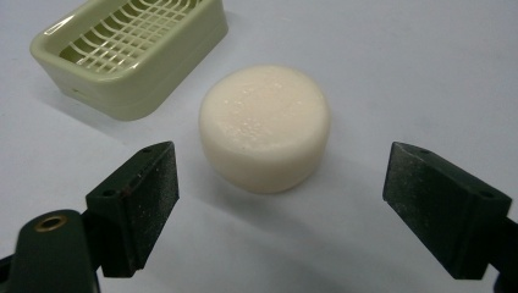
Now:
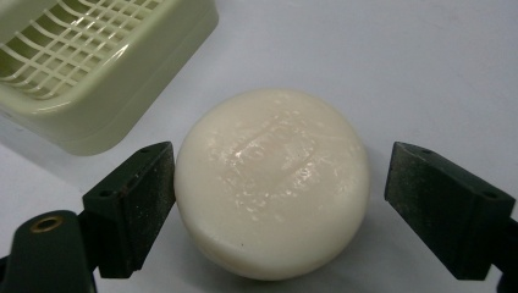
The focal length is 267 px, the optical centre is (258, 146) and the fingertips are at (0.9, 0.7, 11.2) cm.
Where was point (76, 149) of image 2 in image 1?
[121, 114]
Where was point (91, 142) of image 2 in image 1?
[133, 108]
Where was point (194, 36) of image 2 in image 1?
[210, 39]
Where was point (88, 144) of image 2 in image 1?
[131, 110]
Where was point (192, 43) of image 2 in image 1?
[208, 44]
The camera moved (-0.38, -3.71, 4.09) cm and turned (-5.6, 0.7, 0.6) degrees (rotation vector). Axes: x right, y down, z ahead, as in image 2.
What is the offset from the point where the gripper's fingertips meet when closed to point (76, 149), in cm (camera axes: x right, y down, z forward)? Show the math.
In image 1: (121, 114)
Lens distortion: small
Without the rotation = (121, 114) rotated by (5.6, -0.7, -0.6) degrees = (114, 88)
Disparity in y = 88 - 149 = -61 px
Pixels from centre = 88 - 146 = -58 px
Depth = (focal length * move down - pixels from centre * move ahead) / disparity = (267 * (-3.71) - (-58) * 4.09) / (-61) = (-990.57 - (-237.22)) / (-61) = -753.35 / (-61) = 12.3 cm
Right of the camera ~ -8.5 cm
Down from the camera ~ 0.2 cm
Offset = (right, down, depth) - fingertips = (-8.5, 0.2, 12.3) - (0.9, 0.7, 11.2) = (-9.4, -0.5, 1.1) cm
If I closed now, would that point be between the fingertips? no
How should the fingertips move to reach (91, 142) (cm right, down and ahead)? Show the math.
In image 1: (133, 108)
Lens distortion: small
Without the rotation = (133, 108) rotated by (5.6, -0.7, -0.6) degrees = (126, 82)
Disparity in y = 82 - 142 = -60 px
Pixels from centre = 82 - 146 = -64 px
Depth = (focal length * move down - pixels from centre * move ahead) / disparity = (267 * (-3.71) - (-64) * 4.09) / (-60) = (-990.57 - (-261.76)) / (-60) = -728.81 / (-60) = 12.1 cm
Right of the camera = (x - centre x) * depth / focal length = (91 - 258) * 12.1 / 267 = -7.6 cm
Down from the camera = (y - centre y) * depth / focal length = (142 - 146) * 12.1 / 267 = -0.2 cm
Offset = (right, down, depth) - fingertips = (-7.6, -0.2, 12.1) - (0.9, 0.7, 11.2) = (-8.5, -0.9, 0.9) cm
If I closed now, would that point be between the fingertips? no
